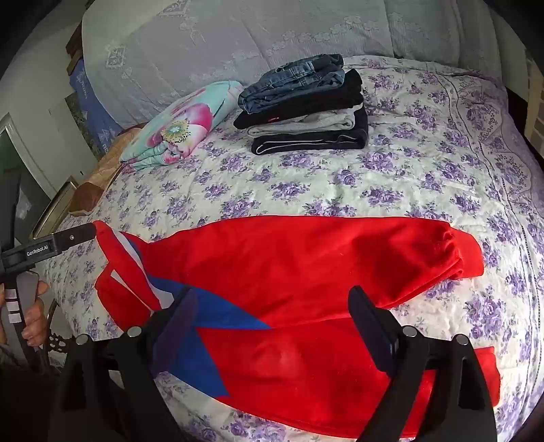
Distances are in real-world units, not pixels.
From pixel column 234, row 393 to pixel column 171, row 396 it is 0.096 meters.
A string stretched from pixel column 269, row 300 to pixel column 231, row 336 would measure 0.063 meters.
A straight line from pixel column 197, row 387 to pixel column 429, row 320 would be 0.277 meters long.
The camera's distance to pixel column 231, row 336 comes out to 0.221 meters.
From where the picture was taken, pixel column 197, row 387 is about 0.183 meters away.
